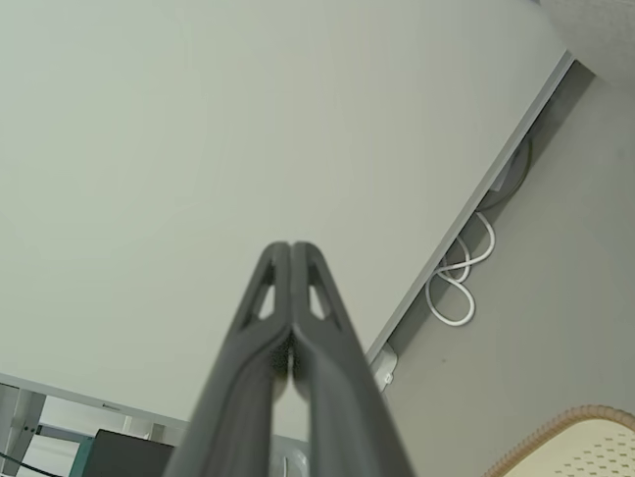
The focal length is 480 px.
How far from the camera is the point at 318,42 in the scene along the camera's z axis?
25.67 inches

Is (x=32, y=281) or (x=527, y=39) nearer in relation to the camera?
(x=527, y=39)

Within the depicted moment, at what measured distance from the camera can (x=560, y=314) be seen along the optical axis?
0.66 m

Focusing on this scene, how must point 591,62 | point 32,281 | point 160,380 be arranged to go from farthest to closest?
point 160,380 > point 32,281 > point 591,62

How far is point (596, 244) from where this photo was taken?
25.33 inches

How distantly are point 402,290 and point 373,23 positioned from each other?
454 mm

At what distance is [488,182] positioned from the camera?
78.6 centimetres

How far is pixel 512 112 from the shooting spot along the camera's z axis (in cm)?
73.5

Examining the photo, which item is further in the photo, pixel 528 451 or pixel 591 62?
pixel 528 451

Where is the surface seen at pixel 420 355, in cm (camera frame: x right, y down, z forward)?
(19.5, 22.2, 92.1)

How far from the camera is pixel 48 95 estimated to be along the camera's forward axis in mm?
641

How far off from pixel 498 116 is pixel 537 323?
1.022 ft

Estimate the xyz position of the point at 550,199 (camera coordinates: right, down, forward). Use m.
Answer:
(0.355, -0.060, 0.743)

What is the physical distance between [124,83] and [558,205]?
2.134 ft

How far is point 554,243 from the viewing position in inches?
27.87

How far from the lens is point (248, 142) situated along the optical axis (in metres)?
0.71

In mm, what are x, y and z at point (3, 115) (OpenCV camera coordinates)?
(-442, -173, 646)

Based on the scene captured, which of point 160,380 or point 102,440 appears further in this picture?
point 102,440

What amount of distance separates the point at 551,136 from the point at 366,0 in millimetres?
382

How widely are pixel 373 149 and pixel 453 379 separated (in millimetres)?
406

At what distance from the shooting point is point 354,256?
0.83 metres

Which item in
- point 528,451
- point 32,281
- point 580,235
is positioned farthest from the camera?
point 32,281

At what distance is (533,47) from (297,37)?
0.34 metres
